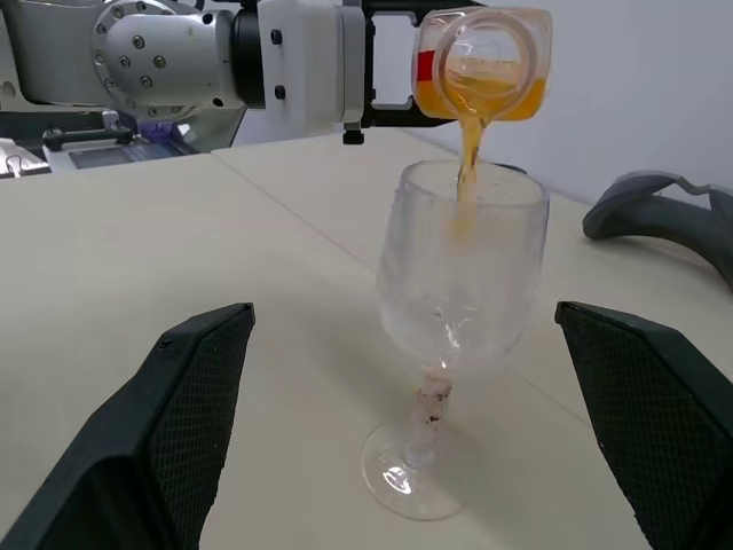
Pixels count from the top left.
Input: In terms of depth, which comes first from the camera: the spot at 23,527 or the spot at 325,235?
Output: The spot at 23,527
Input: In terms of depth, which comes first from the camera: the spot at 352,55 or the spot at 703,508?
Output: The spot at 703,508
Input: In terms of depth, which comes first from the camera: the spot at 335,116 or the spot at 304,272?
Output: The spot at 335,116
